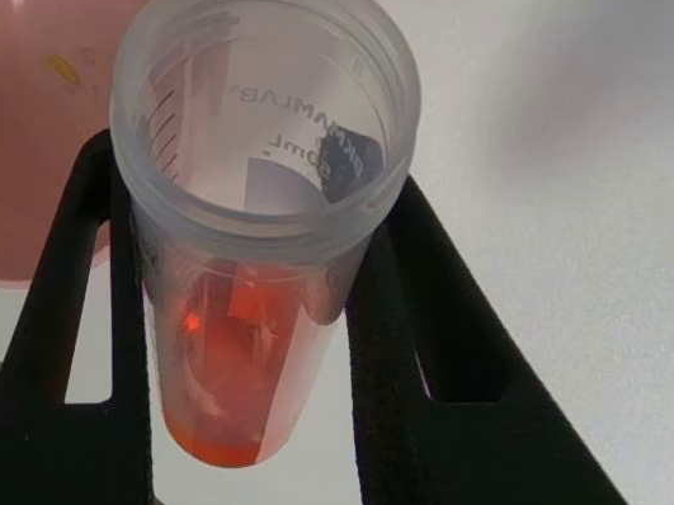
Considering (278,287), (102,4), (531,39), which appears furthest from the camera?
(102,4)

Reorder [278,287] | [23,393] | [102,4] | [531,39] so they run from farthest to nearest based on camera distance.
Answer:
[102,4] > [531,39] > [278,287] > [23,393]

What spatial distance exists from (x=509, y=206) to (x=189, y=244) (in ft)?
0.589

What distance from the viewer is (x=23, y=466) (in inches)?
2.79

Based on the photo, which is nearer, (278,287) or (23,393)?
(23,393)

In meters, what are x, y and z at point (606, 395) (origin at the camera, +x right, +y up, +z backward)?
(0.078, -0.042, -0.272)

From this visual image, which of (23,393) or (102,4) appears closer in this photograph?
(23,393)

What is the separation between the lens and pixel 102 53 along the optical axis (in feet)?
0.913

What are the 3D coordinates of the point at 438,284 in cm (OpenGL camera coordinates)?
(1.1, -0.3, -9.8)

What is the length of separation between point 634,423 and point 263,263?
20.7 centimetres

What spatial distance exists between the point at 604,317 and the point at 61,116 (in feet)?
0.628

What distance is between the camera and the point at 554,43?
0.781ft

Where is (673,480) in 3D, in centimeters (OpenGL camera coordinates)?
(9.7, -6.7, -27.5)

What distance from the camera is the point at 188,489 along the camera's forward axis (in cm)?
35.2

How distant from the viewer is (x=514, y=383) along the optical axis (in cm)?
8.5

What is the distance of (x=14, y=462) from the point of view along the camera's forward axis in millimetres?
71

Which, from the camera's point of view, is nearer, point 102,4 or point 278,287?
point 278,287

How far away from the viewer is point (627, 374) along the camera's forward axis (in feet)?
0.877

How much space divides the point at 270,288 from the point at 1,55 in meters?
0.229

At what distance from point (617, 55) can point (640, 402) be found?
4.08 inches

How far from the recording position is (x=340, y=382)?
0.306 meters

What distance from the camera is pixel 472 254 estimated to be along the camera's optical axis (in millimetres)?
269
